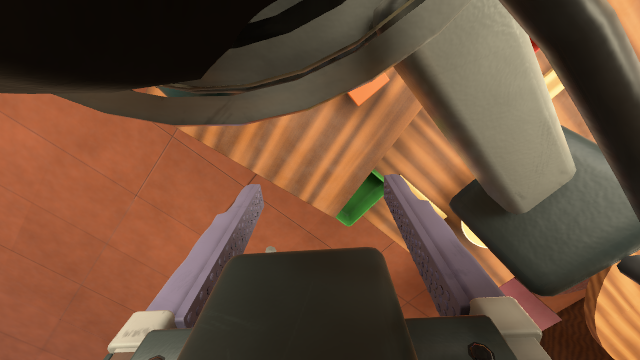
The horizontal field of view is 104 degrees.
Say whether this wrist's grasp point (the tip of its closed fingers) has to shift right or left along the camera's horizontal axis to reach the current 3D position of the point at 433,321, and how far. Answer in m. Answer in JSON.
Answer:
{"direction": "right", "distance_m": 0.024}

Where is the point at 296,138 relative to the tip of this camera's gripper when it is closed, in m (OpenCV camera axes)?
(-0.045, -0.084, 0.298)

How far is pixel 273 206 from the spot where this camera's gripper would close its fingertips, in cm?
149.1

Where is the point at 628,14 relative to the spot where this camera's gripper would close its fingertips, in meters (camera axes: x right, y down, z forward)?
(0.527, -0.291, 0.263)

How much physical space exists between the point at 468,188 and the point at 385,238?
1753mm

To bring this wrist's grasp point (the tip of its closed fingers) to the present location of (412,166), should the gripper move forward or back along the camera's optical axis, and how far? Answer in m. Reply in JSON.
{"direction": "forward", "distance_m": 0.377}

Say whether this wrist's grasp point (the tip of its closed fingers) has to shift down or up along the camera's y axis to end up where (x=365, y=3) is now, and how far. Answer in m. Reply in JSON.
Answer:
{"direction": "up", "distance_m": 0.025}

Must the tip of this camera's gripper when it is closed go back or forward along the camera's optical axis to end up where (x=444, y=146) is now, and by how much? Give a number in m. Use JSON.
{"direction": "forward", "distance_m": 0.359}

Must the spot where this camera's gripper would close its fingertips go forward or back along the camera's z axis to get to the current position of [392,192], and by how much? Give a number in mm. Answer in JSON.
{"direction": "back", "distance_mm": 25}

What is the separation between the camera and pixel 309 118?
45.2cm

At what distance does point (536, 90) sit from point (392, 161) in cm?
52.9

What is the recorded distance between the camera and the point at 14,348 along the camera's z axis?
222.5 centimetres

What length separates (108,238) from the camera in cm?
173.8

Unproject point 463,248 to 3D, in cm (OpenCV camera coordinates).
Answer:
(5.3, 2.5, 9.3)

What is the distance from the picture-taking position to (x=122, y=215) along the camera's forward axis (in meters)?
1.662

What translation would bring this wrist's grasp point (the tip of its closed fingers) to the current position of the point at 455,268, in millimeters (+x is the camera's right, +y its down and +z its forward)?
(43, 22, -85)

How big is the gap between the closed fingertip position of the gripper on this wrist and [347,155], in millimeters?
318

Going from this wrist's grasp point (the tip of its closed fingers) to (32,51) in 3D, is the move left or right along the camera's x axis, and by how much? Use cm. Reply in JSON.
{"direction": "left", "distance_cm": 2.1}

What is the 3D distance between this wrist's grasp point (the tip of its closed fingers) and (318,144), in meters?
0.311

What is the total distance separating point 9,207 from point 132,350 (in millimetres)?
2545
